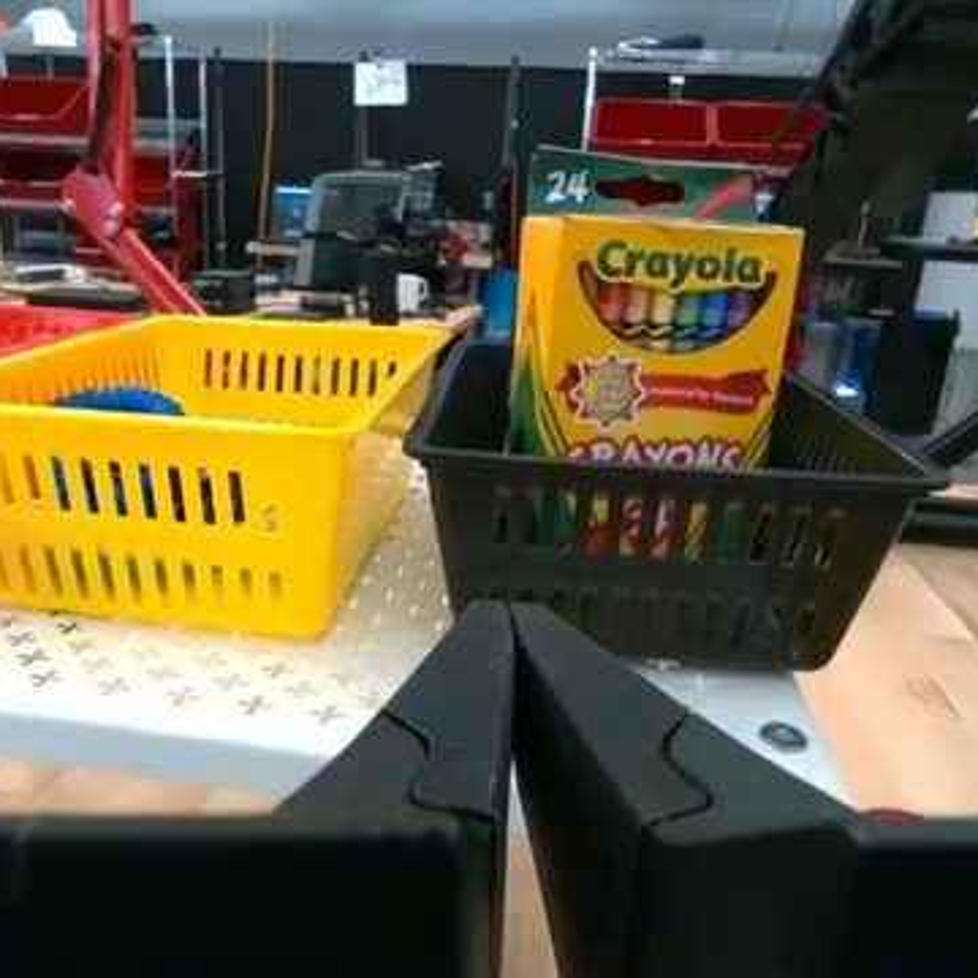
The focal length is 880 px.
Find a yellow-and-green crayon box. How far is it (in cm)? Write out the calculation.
Pixel: (656, 297)
Edges: (518, 331), (783, 350)
Size in the image = sqrt((783 - 518)**2 + (350 - 331)**2) = 266 px
Actual size ~ 7.5 cm
Depth = focal length * actual size / size in the image = 880 * 7.5 / 266 = 24.8 cm
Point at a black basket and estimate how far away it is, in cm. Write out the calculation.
Pixel: (740, 596)
Edges: (431, 484), (895, 537)
Size in the image = sqrt((895 - 431)**2 + (537 - 484)**2) = 467 px
Actual size ~ 9.9 cm
Depth = focal length * actual size / size in the image = 880 * 9.9 / 467 = 18.7 cm
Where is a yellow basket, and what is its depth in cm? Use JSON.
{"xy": [202, 517], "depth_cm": 19.9}
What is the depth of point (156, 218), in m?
3.598
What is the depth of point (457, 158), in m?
4.458
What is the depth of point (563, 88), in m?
4.308
